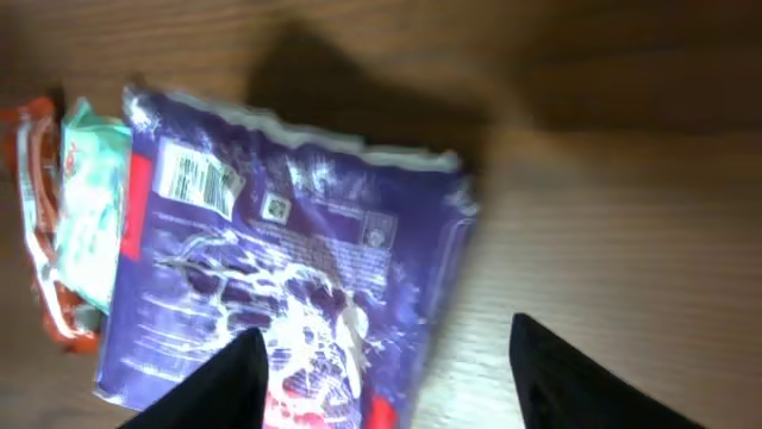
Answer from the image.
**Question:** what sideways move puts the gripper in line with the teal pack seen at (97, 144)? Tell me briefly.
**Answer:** Maybe 5.6 inches to the left.

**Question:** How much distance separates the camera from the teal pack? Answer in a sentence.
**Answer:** The camera is 7.7 inches from the teal pack.

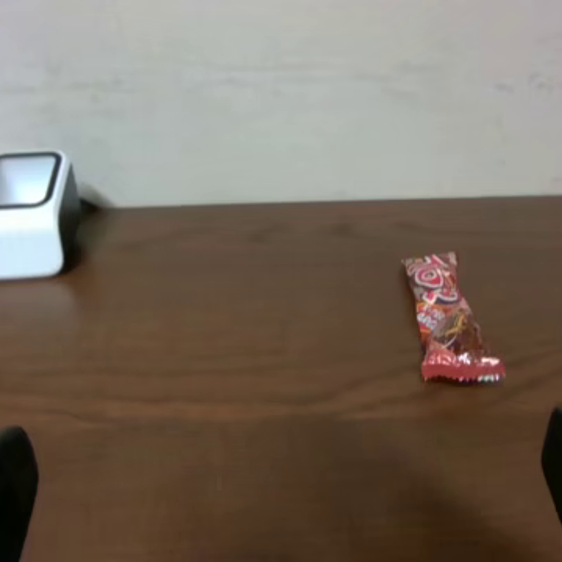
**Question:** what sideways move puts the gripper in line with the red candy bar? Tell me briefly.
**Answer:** Maybe 4.7 inches to the right.

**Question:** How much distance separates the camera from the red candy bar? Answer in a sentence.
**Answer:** The camera is 13.2 inches from the red candy bar.

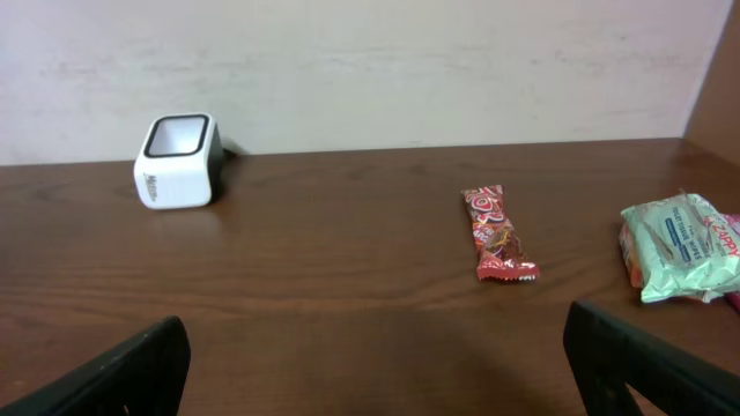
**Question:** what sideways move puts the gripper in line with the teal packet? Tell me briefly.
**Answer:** Maybe 10.3 inches to the right.

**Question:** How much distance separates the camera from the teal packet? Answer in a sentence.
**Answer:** The camera is 11.9 inches from the teal packet.

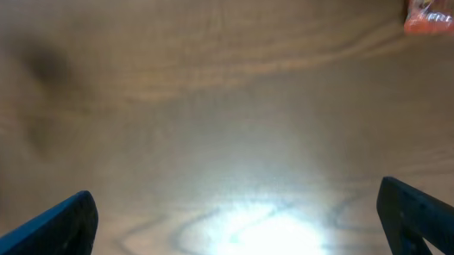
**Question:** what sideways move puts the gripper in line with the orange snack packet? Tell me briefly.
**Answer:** Maybe 9.6 inches to the right.

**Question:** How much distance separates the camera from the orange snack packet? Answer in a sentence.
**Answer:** The camera is 13.3 inches from the orange snack packet.

